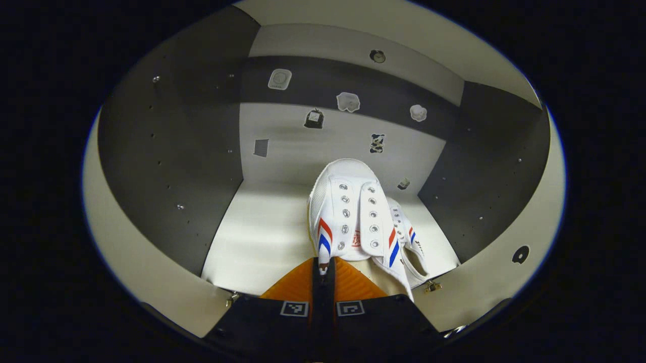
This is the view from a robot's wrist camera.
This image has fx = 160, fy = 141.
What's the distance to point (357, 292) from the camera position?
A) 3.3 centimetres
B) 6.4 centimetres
B) 6.4 centimetres
